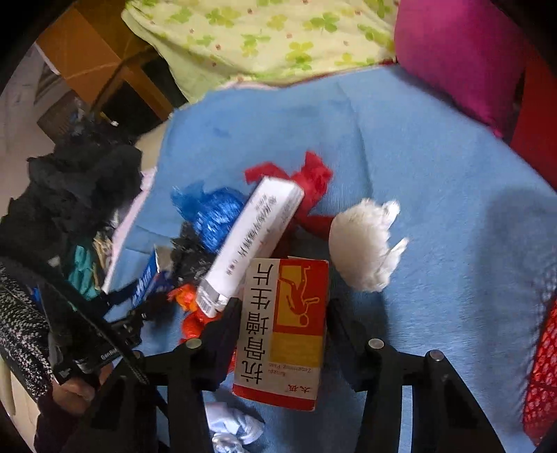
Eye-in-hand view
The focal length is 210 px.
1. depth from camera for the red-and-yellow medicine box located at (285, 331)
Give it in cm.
10.1 centimeters
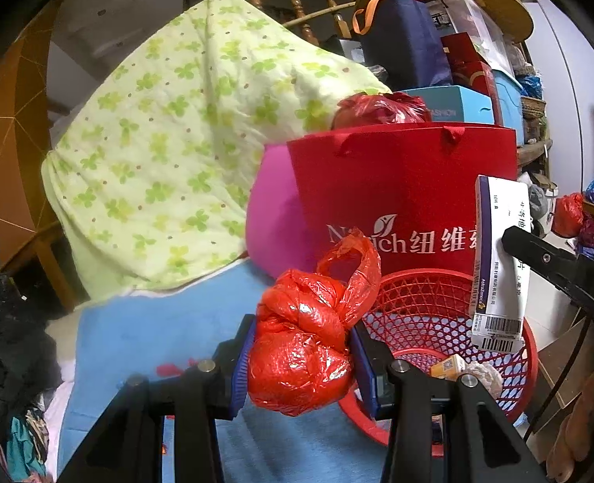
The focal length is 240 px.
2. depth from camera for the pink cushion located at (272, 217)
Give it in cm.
56.2 centimeters
